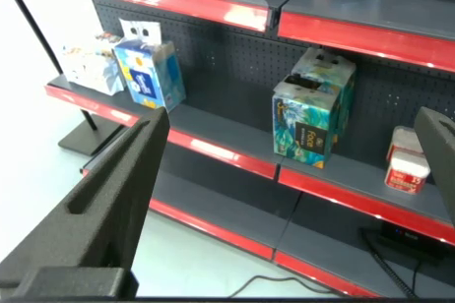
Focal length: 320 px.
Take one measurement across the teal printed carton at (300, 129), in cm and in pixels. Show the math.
Real size ≈ 20.0 cm
Edges: (295, 159), (310, 80)
Apparent size = √((310 - 295)² + (159 - 80)²) = 80 px
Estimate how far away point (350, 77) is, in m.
0.74
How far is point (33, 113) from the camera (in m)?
1.74
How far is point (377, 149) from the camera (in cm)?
83.0
